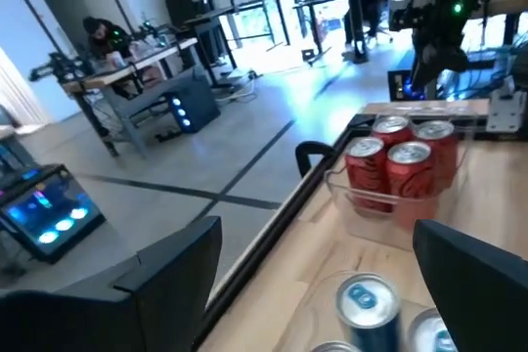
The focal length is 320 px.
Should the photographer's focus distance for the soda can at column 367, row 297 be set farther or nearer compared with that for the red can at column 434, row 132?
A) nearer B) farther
A
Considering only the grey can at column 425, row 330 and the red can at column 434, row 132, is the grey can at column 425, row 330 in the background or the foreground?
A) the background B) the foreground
B
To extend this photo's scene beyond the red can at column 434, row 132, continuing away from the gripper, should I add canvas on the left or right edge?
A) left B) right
B
